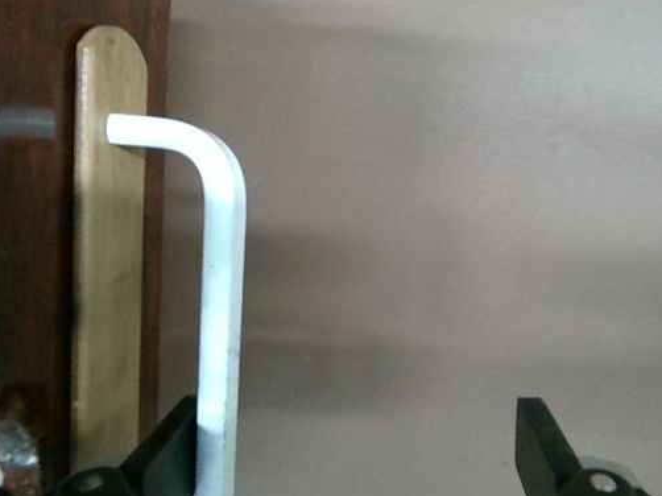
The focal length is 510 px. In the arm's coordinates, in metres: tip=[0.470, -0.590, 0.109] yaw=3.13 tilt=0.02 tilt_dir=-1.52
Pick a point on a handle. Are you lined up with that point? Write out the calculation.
Handle: at (144, 131)
Spot straight below the gripper: (380, 334)
Offset right in the picture: about -0.052 m
Offset up in the picture: about 0.091 m
Picture right, in the arm's axes = (cos(yaw), sin(yaw)) = (cos(3.13), sin(3.13)) = (-1.000, 0.012)
Picture up, in the arm's axes = (-sin(yaw), cos(yaw)) = (-0.012, -1.000)
Move = offset right * picture right + offset up * picture up = -0.052 * (-1.000, 0.012) + 0.091 * (-0.012, -1.000) = (0.051, -0.092) m
New position = tip + move = (0.470, -0.590) + (0.051, -0.092) = (0.521, -0.682) m
Distance to move = sqrt(0.051^2 + (-0.092)^2) = 0.105 m
Lined up (within 0.02 m)? 0.105 >= 0.02, so no
